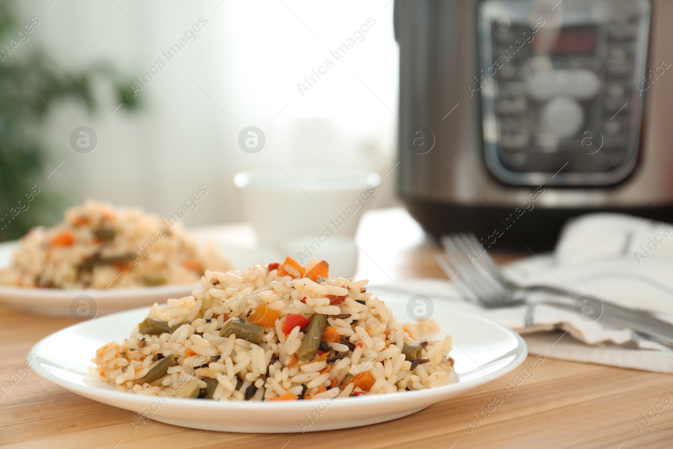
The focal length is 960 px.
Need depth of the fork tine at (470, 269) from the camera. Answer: 25.1 in.
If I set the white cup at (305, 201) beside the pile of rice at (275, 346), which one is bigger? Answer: The pile of rice.
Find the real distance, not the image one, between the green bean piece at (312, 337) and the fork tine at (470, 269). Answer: 8.9 in.
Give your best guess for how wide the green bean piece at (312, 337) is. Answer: 0.3 in.
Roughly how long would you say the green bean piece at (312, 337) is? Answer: 0.9 in.
